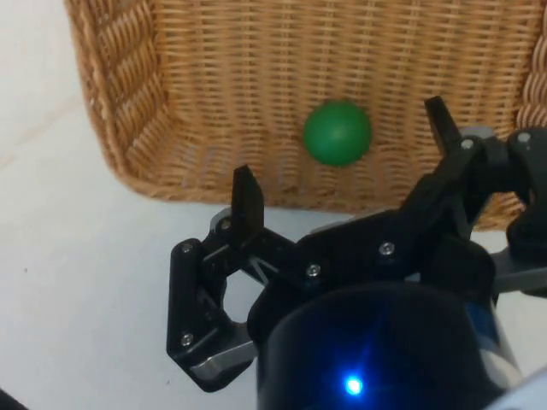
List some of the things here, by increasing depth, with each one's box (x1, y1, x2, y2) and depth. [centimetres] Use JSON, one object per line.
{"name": "green ball", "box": [303, 100, 372, 166], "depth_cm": 32.1}
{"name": "brown wicker basket", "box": [65, 0, 547, 212], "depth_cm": 35.4}

